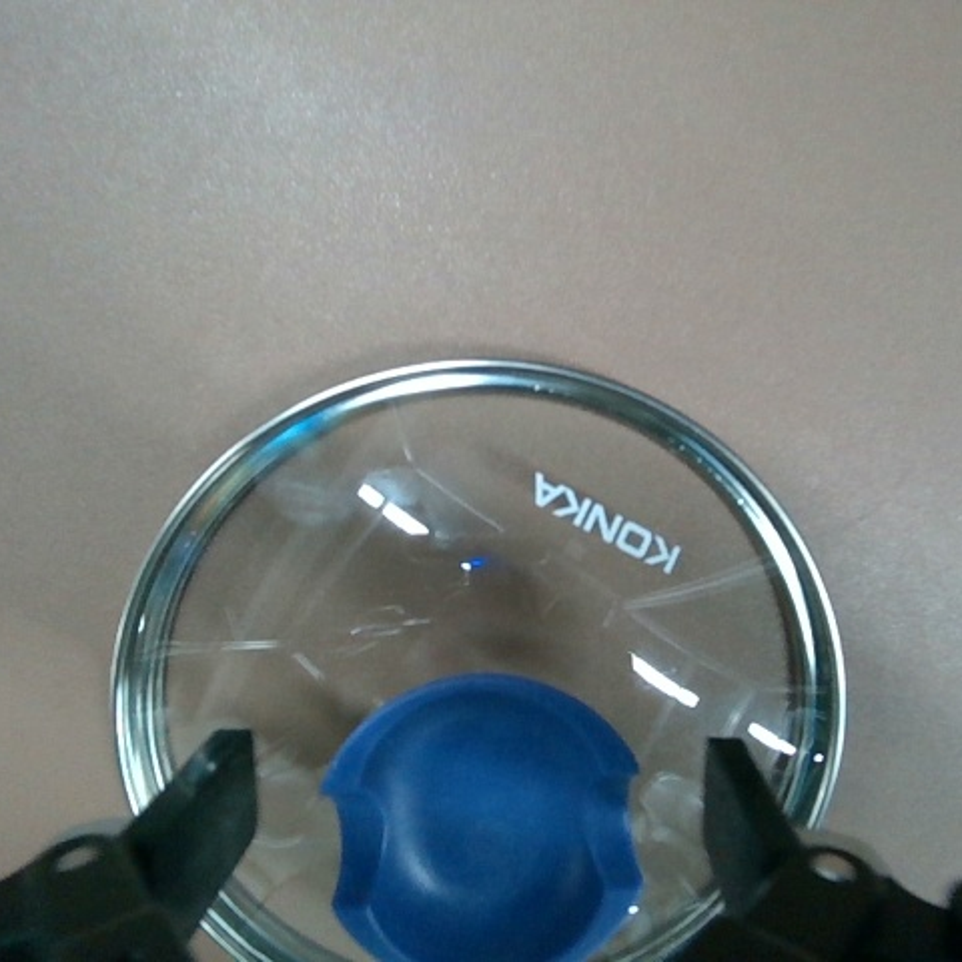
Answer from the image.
Is the lid at (x=445, y=520) less than 4 centimeters from the gripper's fingertips? -> No
